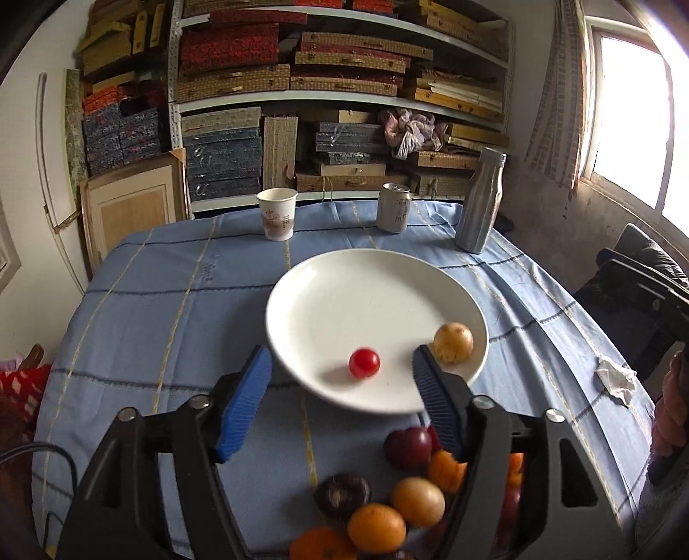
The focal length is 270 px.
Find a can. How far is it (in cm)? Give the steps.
Position in the image: (393, 197)
Edge pixels: (377, 206), (409, 210)
Apparent size = √((409 - 377)² + (210 - 206)²) = 32 px
Physical size ≈ 6.2 cm
Distance = focal length × physical size / apparent size = 270 × 6.2 / 32 = 52.3 cm
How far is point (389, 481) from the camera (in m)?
0.17
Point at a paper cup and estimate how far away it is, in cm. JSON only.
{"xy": [276, 203], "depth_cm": 42.4}
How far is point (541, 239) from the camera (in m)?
1.27
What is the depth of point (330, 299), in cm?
34.6
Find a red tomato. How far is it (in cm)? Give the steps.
Position in the image: (364, 362)
Edge pixels: (349, 363), (380, 363)
Apparent size = 380 - 349 = 31 px
Physical size ≈ 3.0 cm
Distance = focal length × physical size / apparent size = 270 × 3.0 / 31 = 26.1 cm
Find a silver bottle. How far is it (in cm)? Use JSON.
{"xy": [482, 205], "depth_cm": 43.8}
